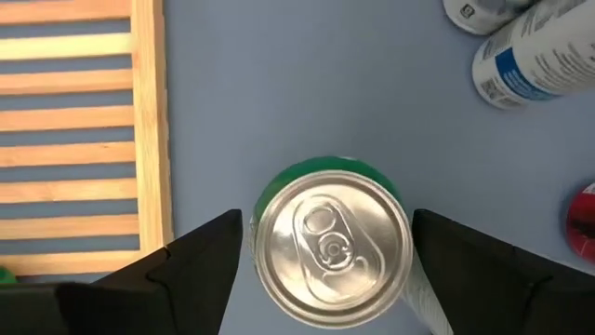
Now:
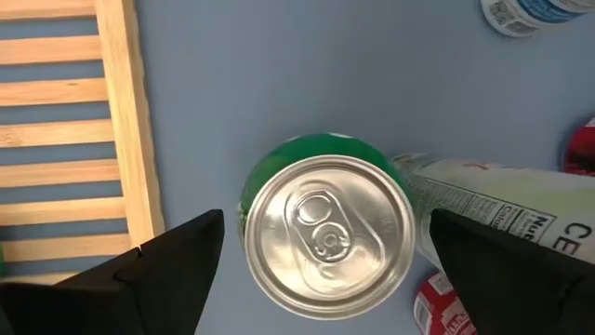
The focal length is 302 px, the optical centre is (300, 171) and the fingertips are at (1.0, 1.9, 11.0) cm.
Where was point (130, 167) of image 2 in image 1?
[149, 222]
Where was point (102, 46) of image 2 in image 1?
[135, 115]
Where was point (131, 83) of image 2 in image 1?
[157, 146]
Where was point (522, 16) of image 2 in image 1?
[510, 94]
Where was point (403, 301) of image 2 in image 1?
out of view
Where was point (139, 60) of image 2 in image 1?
[166, 126]
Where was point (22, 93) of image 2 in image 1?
[61, 154]
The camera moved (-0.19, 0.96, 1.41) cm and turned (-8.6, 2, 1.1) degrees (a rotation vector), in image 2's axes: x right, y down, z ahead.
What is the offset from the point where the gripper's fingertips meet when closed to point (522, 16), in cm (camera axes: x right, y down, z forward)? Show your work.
In image 1: (510, 94)
Lens distortion: small
Corrected for the turn = (510, 94) rotated by (8.6, -2, -1.1) degrees = (503, 42)
Disparity in y = 42 - 16 = 26 px
Pixels from centre = 42 - 171 = -129 px
Depth = (focal length * move down - pixels from centre * move ahead) / disparity = (302 * 0.96 - (-129) * 1.41) / 26 = (289.92 - (-181.89)) / 26 = 471.81 / 26 = 18.1 cm
Right of the camera: about 13.5 cm
Down from the camera: about -9.4 cm
Offset = (right, down, depth) - fingertips = (13.5, -9.4, 18.1) - (1.0, 1.9, 11.0) = (12.5, -11.3, 7.1) cm
Is that point where the fingertips would close? no
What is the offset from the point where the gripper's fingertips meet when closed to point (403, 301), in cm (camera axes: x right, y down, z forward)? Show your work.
In image 1: out of view, so can't triangulate
Estimated depth: about 23.3 cm
Right of the camera: about 8.0 cm
Down from the camera: about 10.2 cm
Offset = (right, down, depth) - fingertips = (8.0, 10.2, 23.3) - (1.0, 1.9, 11.0) = (7.0, 8.3, 12.3) cm
Is that point where the fingertips would close? no
